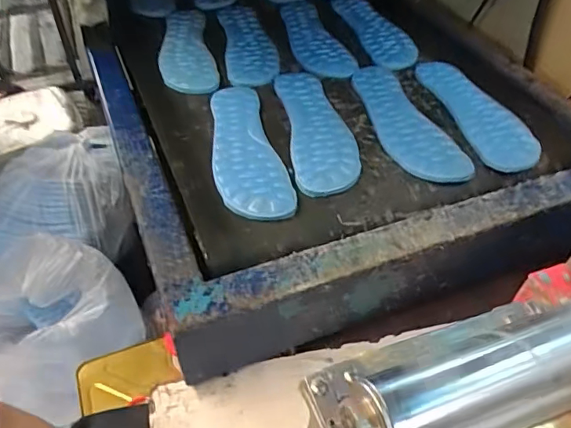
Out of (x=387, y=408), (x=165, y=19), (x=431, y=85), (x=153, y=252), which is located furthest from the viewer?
(x=165, y=19)

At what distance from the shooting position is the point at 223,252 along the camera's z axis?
20.80 inches

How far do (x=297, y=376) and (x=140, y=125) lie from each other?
352 millimetres

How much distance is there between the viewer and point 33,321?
92.4cm

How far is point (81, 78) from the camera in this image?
1759mm

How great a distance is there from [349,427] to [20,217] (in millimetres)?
962

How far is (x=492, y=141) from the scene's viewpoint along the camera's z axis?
24.38 inches

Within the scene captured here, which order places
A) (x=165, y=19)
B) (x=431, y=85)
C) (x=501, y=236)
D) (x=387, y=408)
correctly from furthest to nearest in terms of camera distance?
(x=165, y=19) > (x=431, y=85) > (x=501, y=236) > (x=387, y=408)

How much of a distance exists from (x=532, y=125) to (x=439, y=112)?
11.7cm

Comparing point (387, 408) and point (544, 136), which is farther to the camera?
point (544, 136)

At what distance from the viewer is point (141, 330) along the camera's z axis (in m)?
0.93

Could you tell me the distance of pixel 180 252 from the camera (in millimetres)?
492

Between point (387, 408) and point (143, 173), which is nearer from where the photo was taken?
point (387, 408)

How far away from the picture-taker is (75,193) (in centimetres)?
96.9

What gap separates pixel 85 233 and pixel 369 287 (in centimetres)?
65.8

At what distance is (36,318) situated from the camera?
0.93 metres

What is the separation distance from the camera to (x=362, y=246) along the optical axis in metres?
0.51

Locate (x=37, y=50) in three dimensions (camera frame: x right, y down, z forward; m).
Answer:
(-1.007, -0.663, 2.042)

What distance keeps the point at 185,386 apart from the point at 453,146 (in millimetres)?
414

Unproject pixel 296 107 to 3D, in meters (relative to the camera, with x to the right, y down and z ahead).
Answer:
(0.015, -0.143, 0.680)

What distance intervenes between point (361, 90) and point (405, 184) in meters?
0.19

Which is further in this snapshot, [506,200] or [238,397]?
[506,200]

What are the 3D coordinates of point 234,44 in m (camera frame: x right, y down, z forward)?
(-0.081, -0.272, 0.812)
